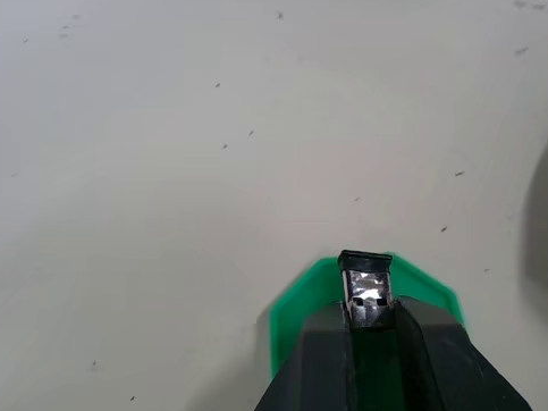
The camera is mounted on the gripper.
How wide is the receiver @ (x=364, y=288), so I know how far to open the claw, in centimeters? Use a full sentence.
The width of the receiver @ (x=364, y=288) is 1.1 cm.
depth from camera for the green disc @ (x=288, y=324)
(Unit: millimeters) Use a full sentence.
From where the picture was taken, the green disc @ (x=288, y=324) is about 108 mm away.
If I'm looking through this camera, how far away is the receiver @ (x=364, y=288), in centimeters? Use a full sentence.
From the viewpoint of this photo, the receiver @ (x=364, y=288) is 10.1 cm away.
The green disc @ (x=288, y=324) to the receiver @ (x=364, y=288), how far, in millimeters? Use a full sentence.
The direct distance between the green disc @ (x=288, y=324) and the receiver @ (x=364, y=288) works out to 21 mm.
